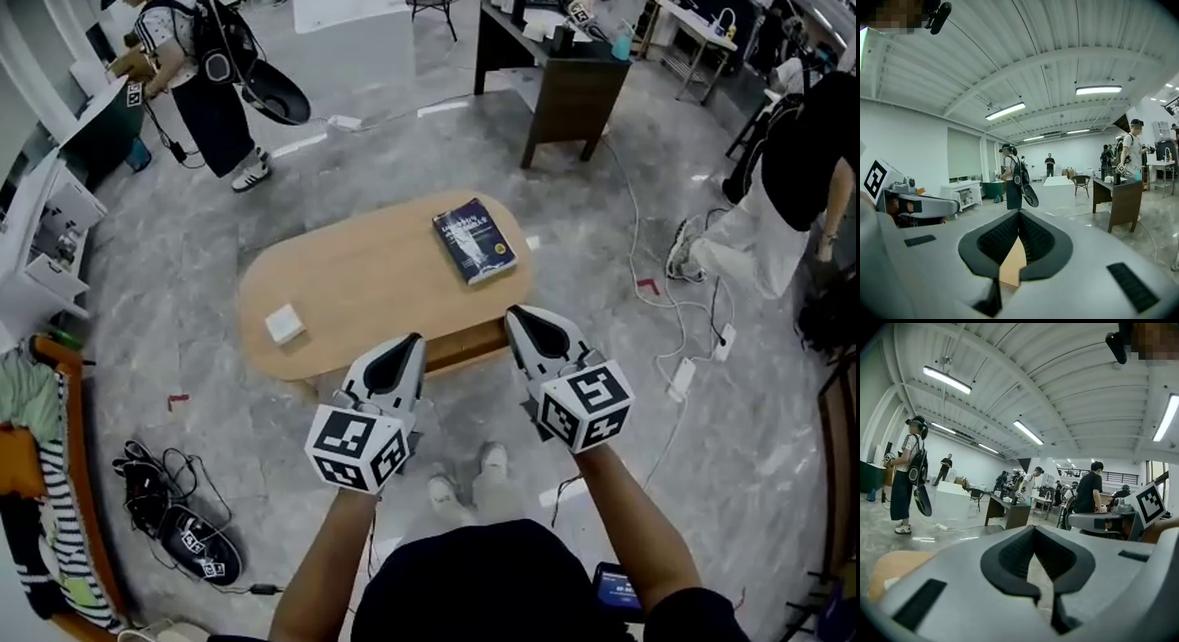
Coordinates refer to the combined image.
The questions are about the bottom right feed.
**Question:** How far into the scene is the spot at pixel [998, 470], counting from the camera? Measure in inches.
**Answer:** 230 in

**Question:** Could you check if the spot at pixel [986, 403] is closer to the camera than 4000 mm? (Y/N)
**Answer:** Y

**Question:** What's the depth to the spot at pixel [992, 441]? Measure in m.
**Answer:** 4.51 m

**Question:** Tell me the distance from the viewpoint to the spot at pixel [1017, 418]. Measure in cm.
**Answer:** 238 cm

